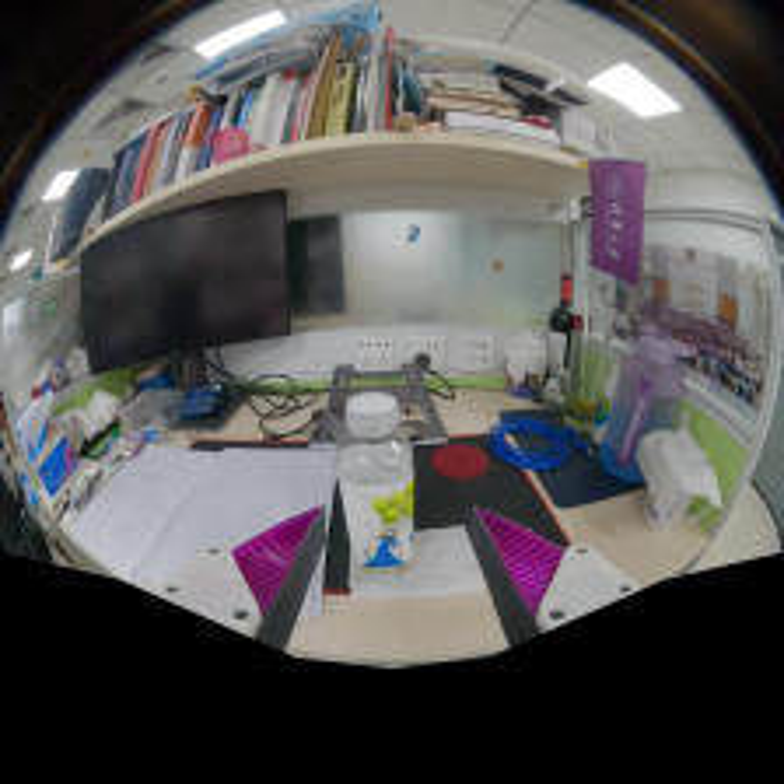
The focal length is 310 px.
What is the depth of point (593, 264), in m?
0.397
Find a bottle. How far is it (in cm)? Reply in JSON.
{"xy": [372, 460], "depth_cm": 20.6}
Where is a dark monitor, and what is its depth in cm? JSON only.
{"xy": [197, 278], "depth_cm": 50.2}
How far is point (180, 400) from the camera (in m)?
0.563
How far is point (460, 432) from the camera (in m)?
0.529
